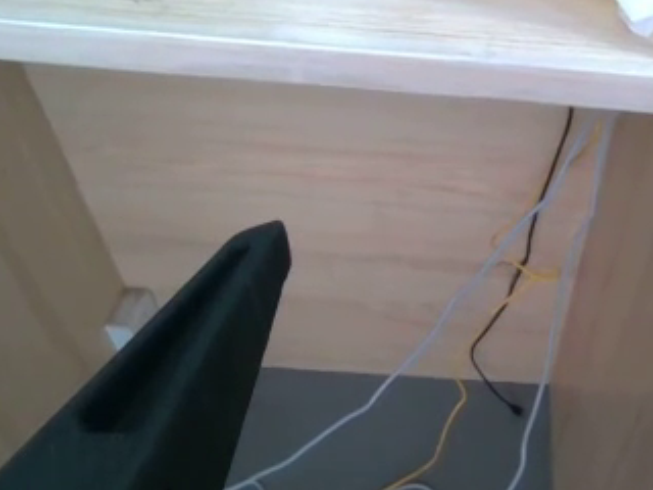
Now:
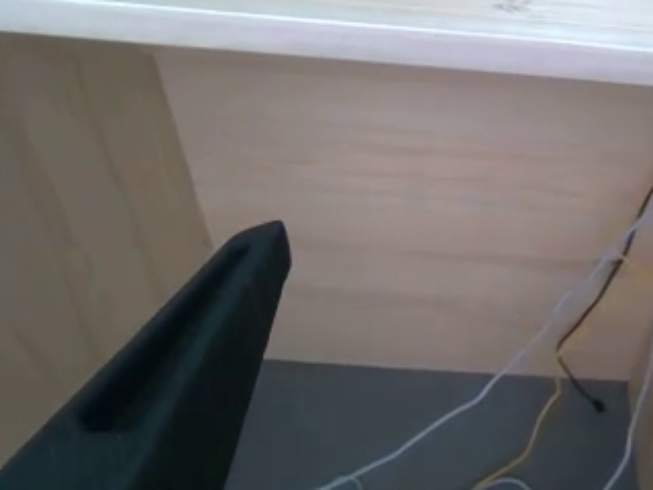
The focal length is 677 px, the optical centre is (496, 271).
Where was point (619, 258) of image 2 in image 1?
[514, 258]
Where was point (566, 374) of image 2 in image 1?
[478, 377]
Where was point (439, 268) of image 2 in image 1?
[339, 269]
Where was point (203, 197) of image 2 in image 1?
[87, 196]
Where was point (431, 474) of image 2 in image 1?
[336, 479]
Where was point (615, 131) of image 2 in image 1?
[497, 129]
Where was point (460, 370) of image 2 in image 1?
[375, 372]
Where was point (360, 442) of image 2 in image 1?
[266, 445]
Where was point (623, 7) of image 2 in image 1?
out of view
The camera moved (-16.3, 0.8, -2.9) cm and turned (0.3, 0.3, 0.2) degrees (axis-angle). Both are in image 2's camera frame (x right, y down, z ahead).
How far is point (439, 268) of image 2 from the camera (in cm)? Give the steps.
Same point in image 1: (339, 269)
Lens distortion: small
Corrected for the turn = (339, 269) rotated by (-0.3, -0.3, -0.2) degrees = (335, 273)
Parallax in x = 335 − 439 = -104 px
Pixels from centre = 335 − 496 = -161 px
Depth = (focal length × move right − pixels from centre × move ahead) ÷ parallax = (677 × (-16.3) − (-161) × (-2.9)) ÷ (-104) = (-11035.1 − 466.9) ÷ (-104) = -11502 ÷ (-104) = 110.6 cm
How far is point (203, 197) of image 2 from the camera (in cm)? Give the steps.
Same point in image 1: (87, 196)
Lens distortion: small
Corrected for the turn = (87, 196) rotated by (-0.3, -0.3, -0.2) degrees = (82, 201)
Parallax in x = 82 − 203 = -121 px
Pixels from centre = 82 − 496 = -414 px
Depth = (focal length × move right − pixels from centre × move ahead) ÷ parallax = (677 × (-16.3) − (-414) × (-2.9)) ÷ (-121) = (-11035.1 − 1200.6) ÷ (-121) = -12235.7 ÷ (-121) = 101.1 cm
